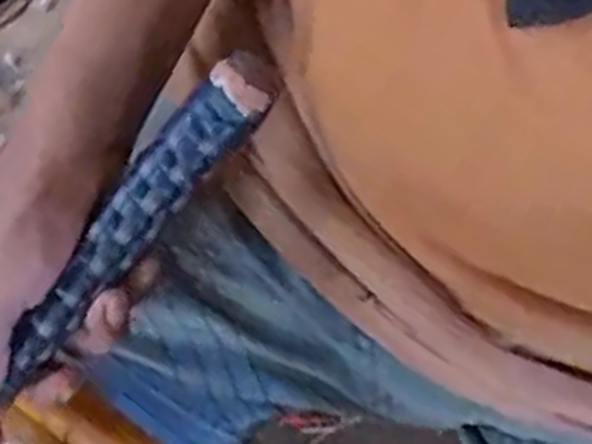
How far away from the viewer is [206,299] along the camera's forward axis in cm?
47.0

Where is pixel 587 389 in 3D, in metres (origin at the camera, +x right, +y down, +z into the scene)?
(0.116, 0.067, 0.410)

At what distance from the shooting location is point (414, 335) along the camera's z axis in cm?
42.8

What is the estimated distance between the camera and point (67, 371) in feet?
1.25

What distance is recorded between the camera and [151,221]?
1.215 ft

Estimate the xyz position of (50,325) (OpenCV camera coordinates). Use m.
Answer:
(-0.097, 0.041, 0.373)

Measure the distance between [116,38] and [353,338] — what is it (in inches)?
7.13

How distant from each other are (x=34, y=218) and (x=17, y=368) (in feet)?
0.21

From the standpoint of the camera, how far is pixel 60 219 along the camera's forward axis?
14.29 inches

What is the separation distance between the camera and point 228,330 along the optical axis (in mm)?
466

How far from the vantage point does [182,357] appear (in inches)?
18.41

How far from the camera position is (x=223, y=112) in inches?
14.42

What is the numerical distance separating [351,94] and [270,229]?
0.311 ft

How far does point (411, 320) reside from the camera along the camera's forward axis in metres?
0.43

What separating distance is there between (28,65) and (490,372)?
0.34 metres

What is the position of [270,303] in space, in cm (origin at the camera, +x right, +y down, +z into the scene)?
(-1.3, 3.9, 46.2)

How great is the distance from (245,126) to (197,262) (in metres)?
0.11

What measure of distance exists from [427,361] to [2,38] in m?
0.34
